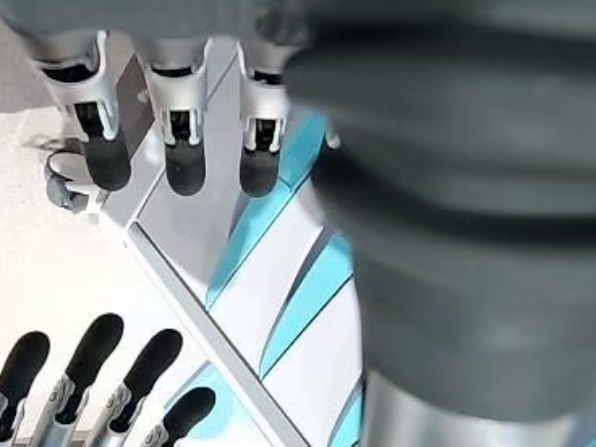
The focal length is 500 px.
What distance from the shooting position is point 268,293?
566 millimetres

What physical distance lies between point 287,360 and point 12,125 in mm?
613

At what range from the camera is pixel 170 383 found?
688 millimetres

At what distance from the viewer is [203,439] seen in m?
0.636

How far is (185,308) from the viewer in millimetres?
637

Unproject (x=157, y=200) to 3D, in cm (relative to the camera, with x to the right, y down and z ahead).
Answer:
(-20.2, -3.6, 71.8)

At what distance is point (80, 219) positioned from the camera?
0.976 meters

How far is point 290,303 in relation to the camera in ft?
1.793

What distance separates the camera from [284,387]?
525mm

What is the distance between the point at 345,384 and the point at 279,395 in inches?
3.19

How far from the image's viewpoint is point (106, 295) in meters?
1.131

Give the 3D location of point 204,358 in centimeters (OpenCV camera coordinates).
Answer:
(-12.7, 18.3, 66.0)

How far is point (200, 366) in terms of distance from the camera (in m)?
0.662

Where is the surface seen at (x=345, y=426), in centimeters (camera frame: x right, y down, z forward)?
(4.8, 19.7, 47.7)
